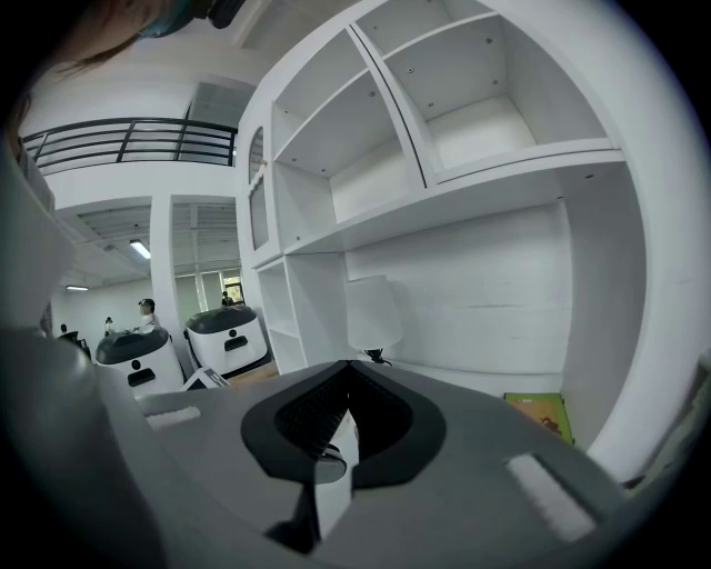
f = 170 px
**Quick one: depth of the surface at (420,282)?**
It's roughly 47.5 cm from the lens.

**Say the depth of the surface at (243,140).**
It's 138.4 cm away.

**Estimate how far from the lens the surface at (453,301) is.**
41.9 cm, roughly.

